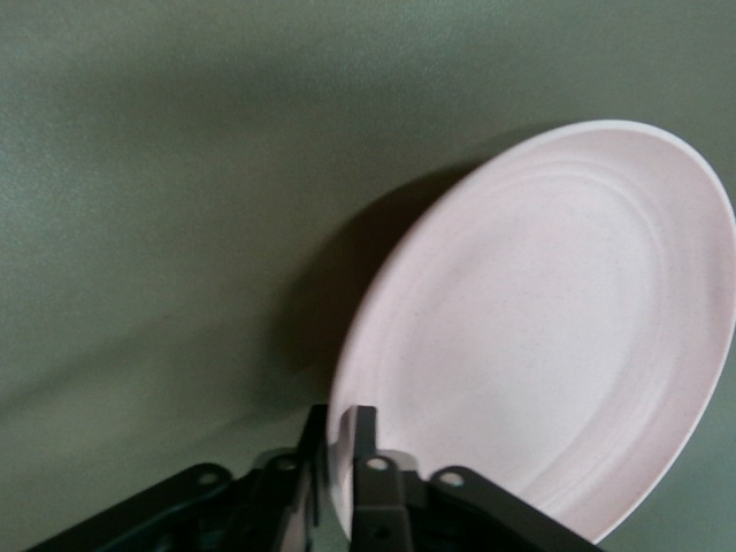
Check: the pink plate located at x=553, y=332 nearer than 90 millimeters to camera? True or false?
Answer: false
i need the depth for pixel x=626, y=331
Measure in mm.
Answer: roughly 204 millimeters
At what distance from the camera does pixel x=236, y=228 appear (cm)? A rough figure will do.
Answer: roughly 14 centimeters
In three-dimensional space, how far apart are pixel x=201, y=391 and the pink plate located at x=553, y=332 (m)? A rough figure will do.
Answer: roughly 0.14 meters
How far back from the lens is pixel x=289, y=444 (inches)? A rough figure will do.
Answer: roughly 7 inches
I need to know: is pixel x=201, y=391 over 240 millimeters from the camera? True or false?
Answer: false
